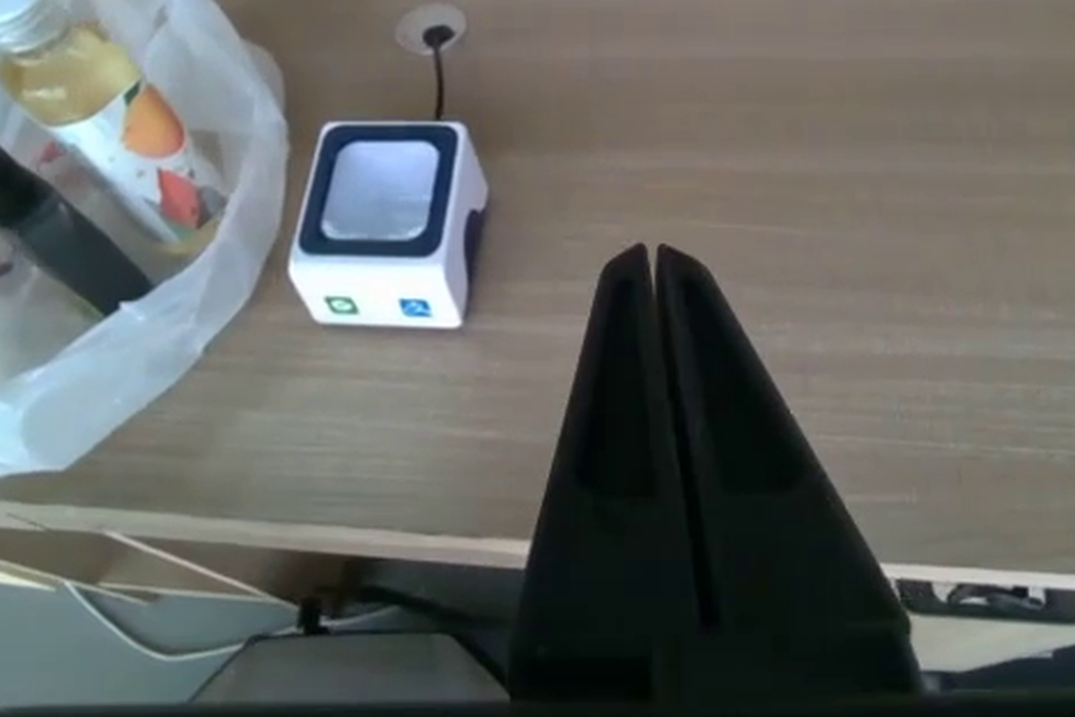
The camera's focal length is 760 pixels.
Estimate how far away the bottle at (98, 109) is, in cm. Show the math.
Real size ≈ 5.9 cm
Opposite edges: (65, 143), (139, 68)
Apparent size = √((139 - 65)² + (143 - 68)²) = 105 px
Distance from the camera = focal length · real size / apparent size = 760 · 5.9 / 105 = 42.7 cm
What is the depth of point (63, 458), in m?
0.42
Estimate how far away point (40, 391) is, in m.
0.41
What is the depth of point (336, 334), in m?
0.45
